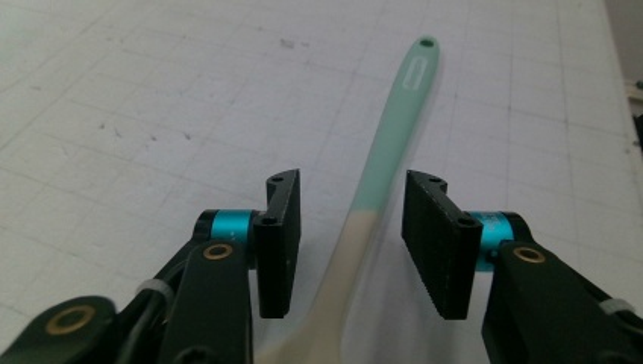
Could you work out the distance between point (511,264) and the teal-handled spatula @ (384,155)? 7.4cm
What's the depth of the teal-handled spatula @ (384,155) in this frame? 13.0cm
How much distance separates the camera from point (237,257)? 6.6cm
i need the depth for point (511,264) 6.2cm
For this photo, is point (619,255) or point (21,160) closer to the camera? Point (619,255)
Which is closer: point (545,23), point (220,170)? Point (220,170)
